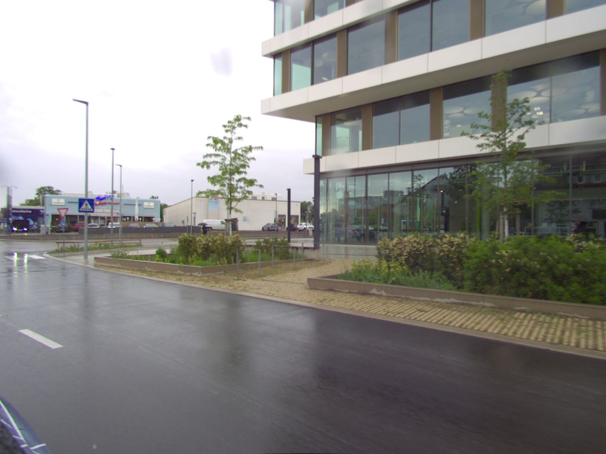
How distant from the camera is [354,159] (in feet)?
83.0

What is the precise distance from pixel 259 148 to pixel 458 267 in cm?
1036

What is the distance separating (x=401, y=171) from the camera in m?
23.9

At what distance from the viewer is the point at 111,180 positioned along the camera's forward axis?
3164 centimetres

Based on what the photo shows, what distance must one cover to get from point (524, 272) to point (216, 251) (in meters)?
10.3

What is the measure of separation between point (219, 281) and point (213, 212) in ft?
211

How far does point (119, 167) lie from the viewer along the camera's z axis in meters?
41.1

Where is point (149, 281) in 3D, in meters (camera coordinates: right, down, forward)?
(-4.54, 1.56, 11.22)

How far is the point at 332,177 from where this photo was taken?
2710 cm

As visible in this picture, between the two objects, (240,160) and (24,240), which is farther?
(24,240)

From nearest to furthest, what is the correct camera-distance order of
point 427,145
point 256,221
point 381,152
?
1. point 427,145
2. point 381,152
3. point 256,221

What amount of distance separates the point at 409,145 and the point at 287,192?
12.3 m

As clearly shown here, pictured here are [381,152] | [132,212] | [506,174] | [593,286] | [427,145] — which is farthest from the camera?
[132,212]

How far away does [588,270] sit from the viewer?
6.21 meters

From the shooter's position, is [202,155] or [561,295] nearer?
[561,295]

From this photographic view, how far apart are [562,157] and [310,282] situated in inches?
644

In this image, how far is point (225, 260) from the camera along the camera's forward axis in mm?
13224

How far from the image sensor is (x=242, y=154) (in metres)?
16.5

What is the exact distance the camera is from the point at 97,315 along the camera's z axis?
2029cm

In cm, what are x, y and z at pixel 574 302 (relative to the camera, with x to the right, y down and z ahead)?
(442, 120, 610)

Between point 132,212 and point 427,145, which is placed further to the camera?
point 132,212

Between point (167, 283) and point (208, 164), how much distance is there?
789 centimetres

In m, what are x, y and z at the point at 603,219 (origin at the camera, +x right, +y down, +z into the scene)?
(14.04, -0.36, 17.54)
